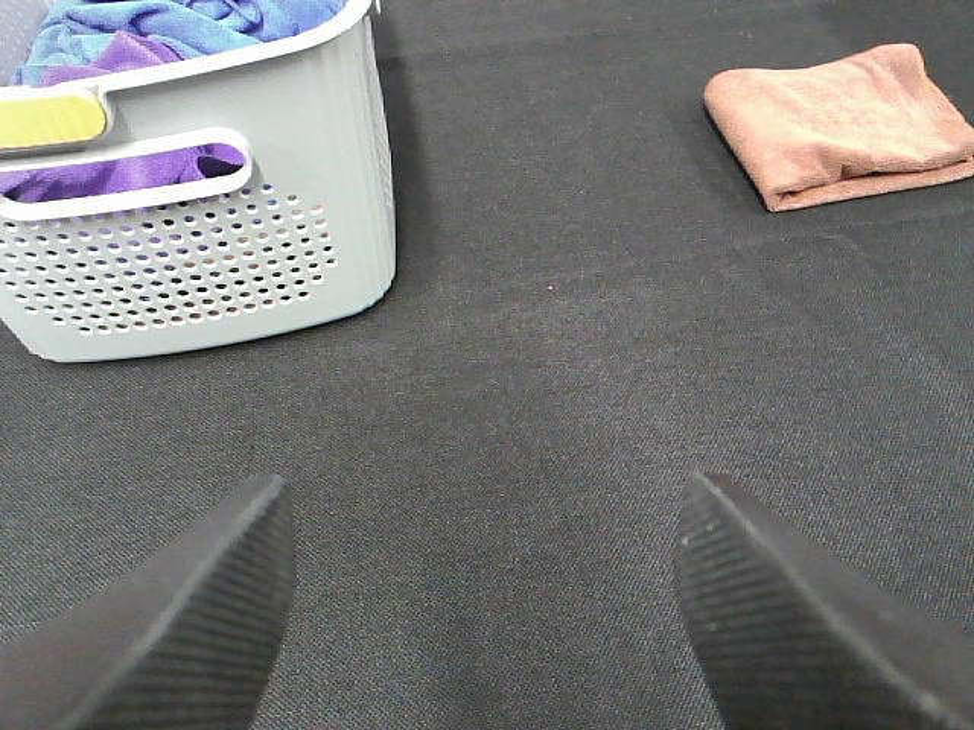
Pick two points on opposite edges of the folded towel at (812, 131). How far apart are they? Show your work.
Actual size: about 17.1 cm
Opposite edges: (728, 145), (955, 108)
Size in pixels = sqrt((955 - 728)^2 + (145 - 108)^2) = 230 px
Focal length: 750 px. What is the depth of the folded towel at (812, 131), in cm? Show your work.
Distance = focal length * actual size / size in pixels = 750 * 17.1 / 230 = 55.8 cm
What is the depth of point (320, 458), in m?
0.41
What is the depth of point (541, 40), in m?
0.69
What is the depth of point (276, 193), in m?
0.38
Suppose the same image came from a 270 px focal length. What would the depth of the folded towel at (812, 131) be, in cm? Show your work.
Distance = focal length * actual size / size in pixels = 270 * 17.1 / 230 = 20.1 cm
